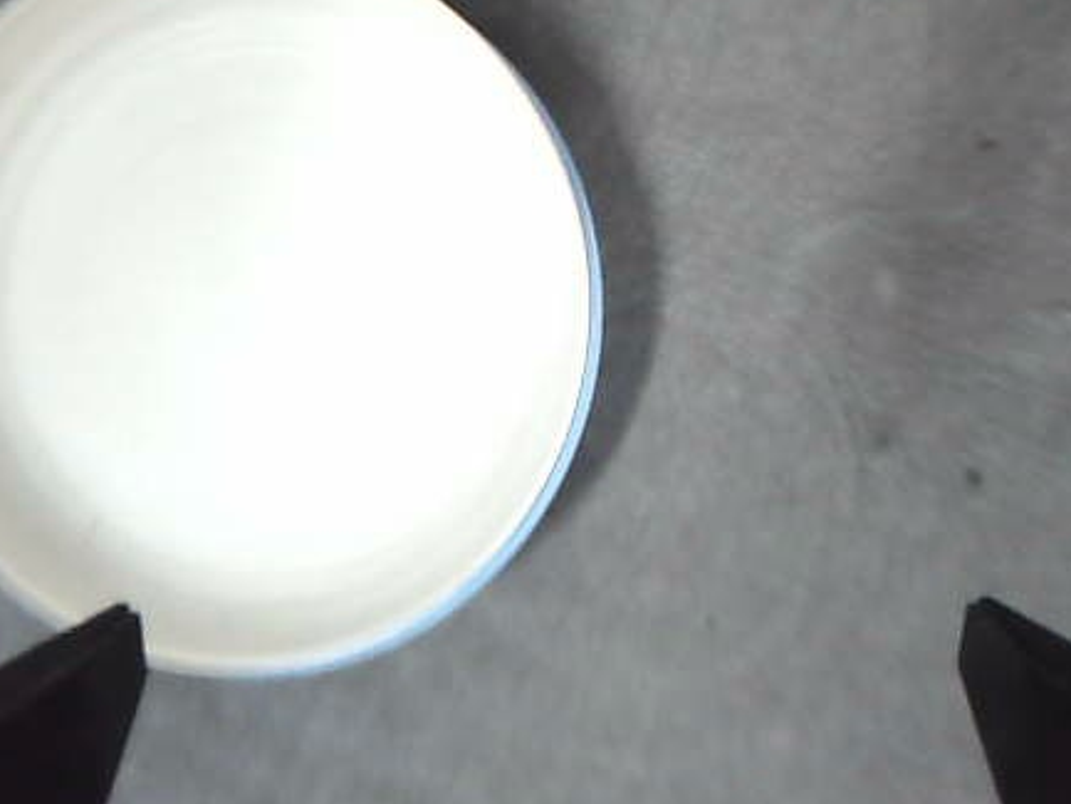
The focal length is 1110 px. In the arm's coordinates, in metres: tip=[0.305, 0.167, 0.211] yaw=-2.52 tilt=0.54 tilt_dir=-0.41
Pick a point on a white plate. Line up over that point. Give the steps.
White plate: at (236, 285)
Where the gripper would land: (751, 539)
Gap right in the image ~ -0.146 m
Gap up in the image ~ 0.070 m
Image right, in the arm's axes = (cos(yaw), sin(yaw)) = (cos(-2.52), sin(-2.52)) = (-0.813, -0.582)
Image up, in the arm's axes = (-sin(yaw), cos(yaw)) = (0.582, -0.813)
Move = gap right * image right + gap up * image up = -0.146 * (-0.813, -0.582) + 0.070 * (0.582, -0.813) = (0.159, 0.028) m
Goal = tip + move = (0.305, 0.167) + (0.159, 0.028) = (0.464, 0.195) m
Length of the move = sqrt(0.159**2 + 0.028**2) = 0.161 m
Lined up before moving (within 0.02 m)? 0.161 >= 0.02, so no
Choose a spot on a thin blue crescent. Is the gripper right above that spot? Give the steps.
Thin blue crescent: at (597, 312)
Where the gripper would land: (751, 539)
Gap right in the image ~ -0.036 m
Gap up in the image ~ 0.059 m
Image right, in the arm's axes = (cos(yaw), sin(yaw)) = (cos(-2.52), sin(-2.52)) = (-0.813, -0.582)
Image up, in the arm's axes = (-sin(yaw), cos(yaw)) = (0.582, -0.813)
Move = gap right * image right + gap up * image up = -0.036 * (-0.813, -0.582) + 0.059 * (0.582, -0.813) = (0.064, -0.027) m
Goal = tip + move = (0.305, 0.167) + (0.064, -0.027) = (0.369, 0.140) m
Length of the move = sqrt(0.064**2 + (-0.027)**2) = 0.069 m
Lined up (within 0.02 m)? 0.069 >= 0.02, so no
